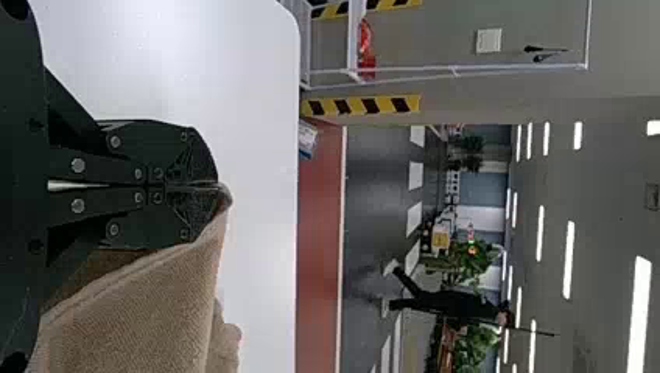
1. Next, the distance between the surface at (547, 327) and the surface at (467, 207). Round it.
5.8 meters
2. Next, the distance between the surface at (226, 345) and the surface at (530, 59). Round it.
2.0 meters
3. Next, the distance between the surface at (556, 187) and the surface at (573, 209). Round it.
1.2 meters
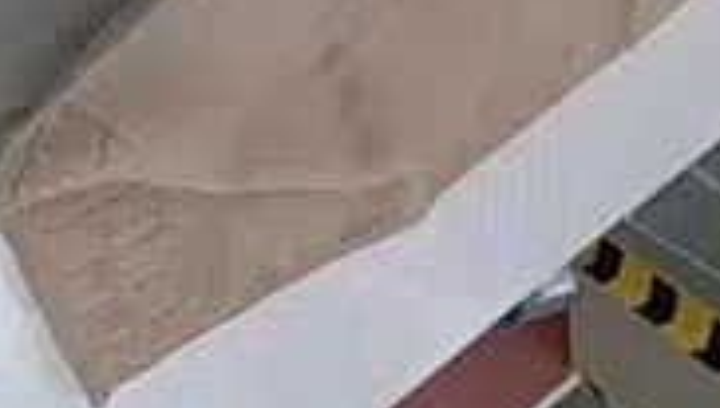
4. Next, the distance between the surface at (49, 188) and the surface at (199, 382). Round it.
0.2 meters
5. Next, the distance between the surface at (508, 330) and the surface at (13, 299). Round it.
2.4 meters
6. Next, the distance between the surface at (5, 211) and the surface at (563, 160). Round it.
0.4 meters
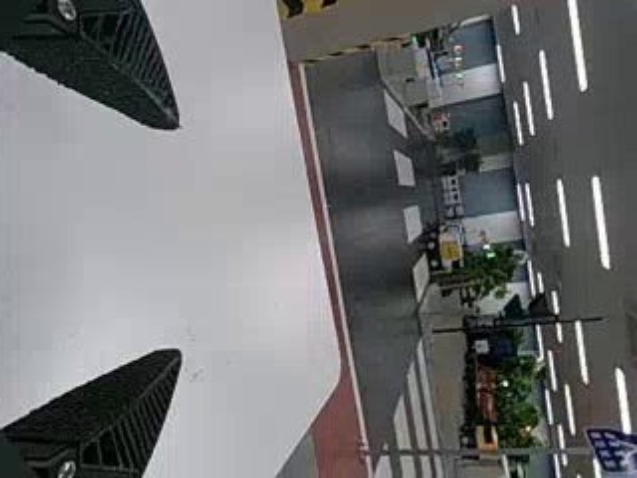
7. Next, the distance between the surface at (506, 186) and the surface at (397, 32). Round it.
7.3 meters
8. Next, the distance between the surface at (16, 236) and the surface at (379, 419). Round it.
3.9 meters
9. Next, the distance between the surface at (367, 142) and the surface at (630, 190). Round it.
3.0 meters
